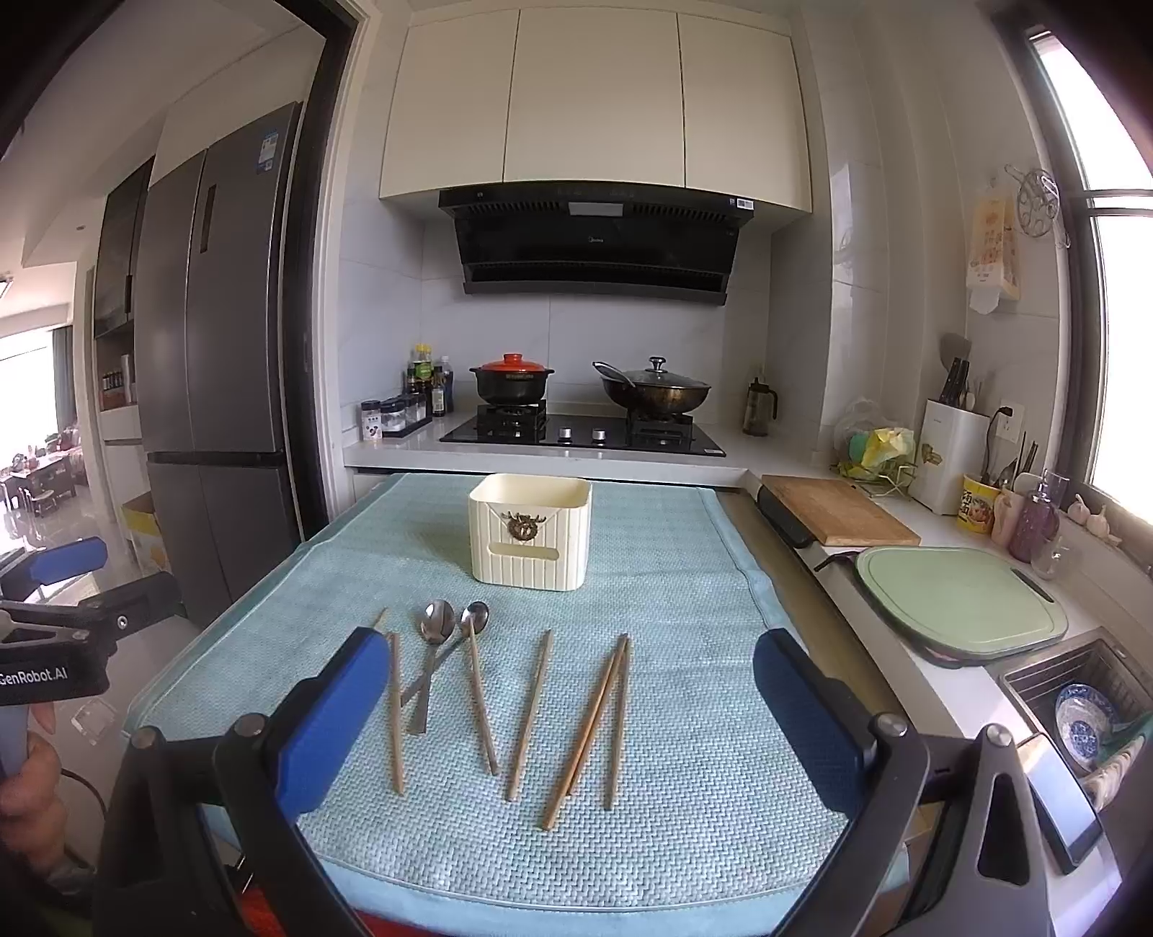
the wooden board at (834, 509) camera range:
27.8 in
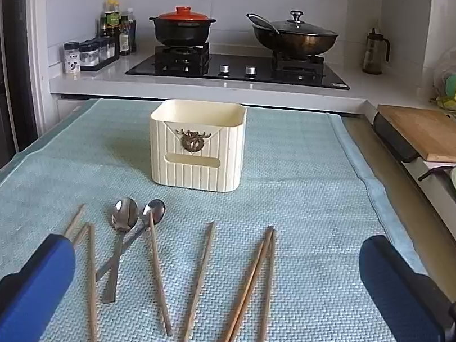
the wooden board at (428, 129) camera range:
28.0 in
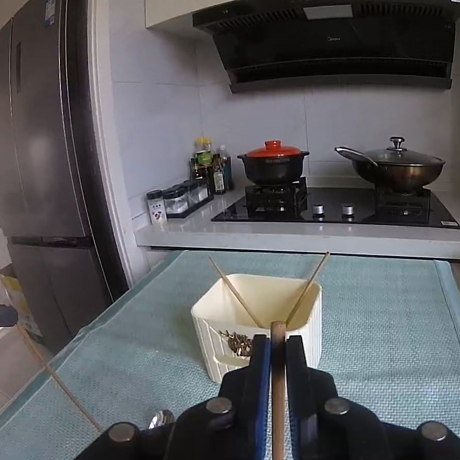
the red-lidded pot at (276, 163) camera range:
39.3 in
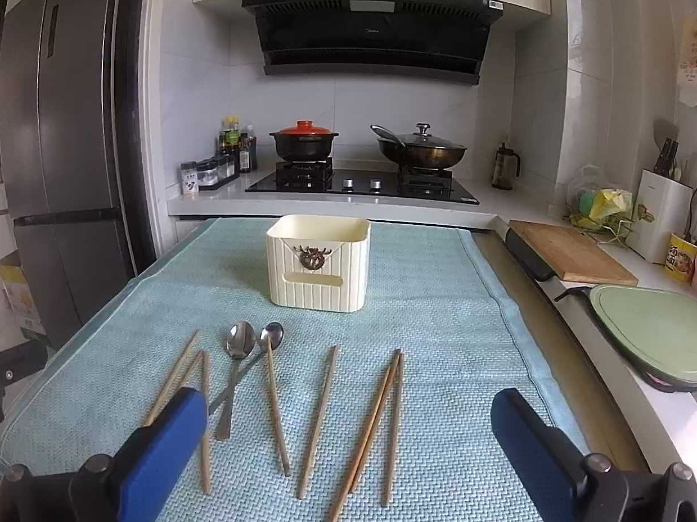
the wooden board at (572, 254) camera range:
24.9 in
